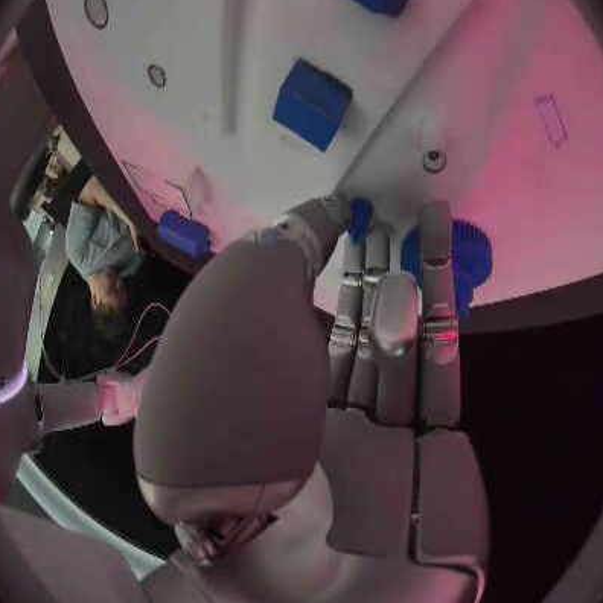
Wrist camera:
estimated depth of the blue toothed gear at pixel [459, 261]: 93 mm
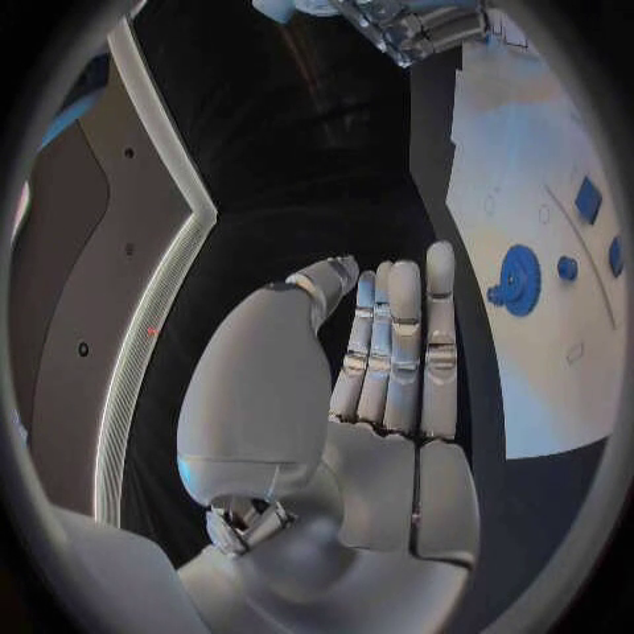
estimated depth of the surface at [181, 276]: 1114 mm
